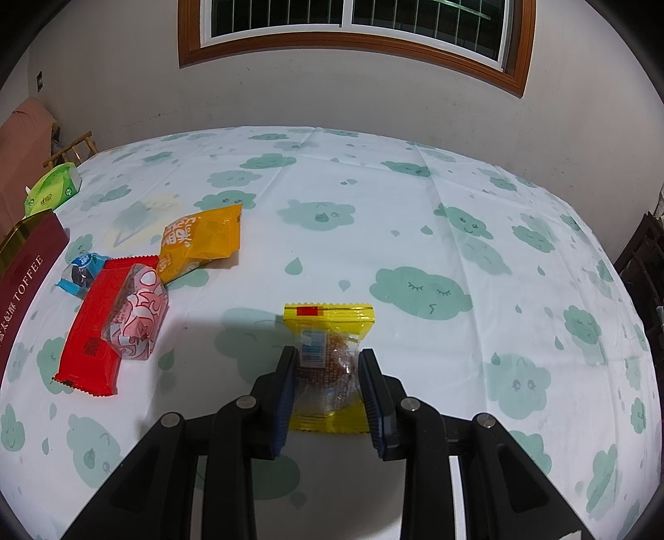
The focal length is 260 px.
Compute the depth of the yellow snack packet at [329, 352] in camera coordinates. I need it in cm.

That's 10.3 cm.

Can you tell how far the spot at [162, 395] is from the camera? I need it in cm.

The depth is 10.8 cm.

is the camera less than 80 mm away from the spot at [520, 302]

No

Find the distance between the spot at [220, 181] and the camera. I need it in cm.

About 25.3 cm from the camera.

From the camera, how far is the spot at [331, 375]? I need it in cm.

I'd say 10.1 cm.

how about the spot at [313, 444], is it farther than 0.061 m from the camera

Yes

